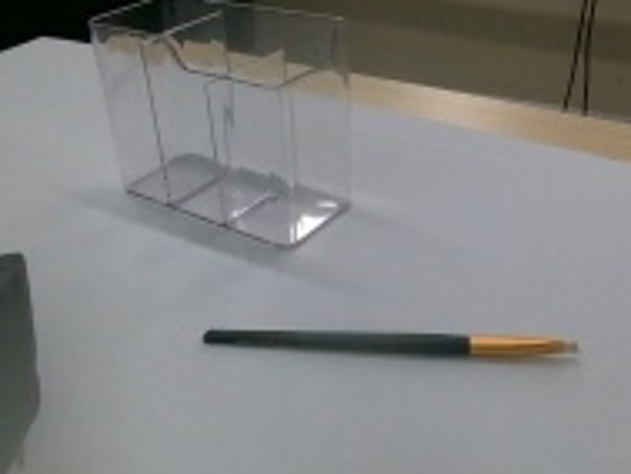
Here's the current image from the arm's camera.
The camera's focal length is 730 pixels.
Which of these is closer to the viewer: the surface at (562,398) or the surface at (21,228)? The surface at (562,398)
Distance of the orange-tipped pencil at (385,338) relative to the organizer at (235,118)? 12.4 cm
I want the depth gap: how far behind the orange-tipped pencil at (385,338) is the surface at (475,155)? 14.5 cm
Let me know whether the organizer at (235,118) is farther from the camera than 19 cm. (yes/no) Yes
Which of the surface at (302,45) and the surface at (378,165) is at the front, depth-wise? The surface at (302,45)
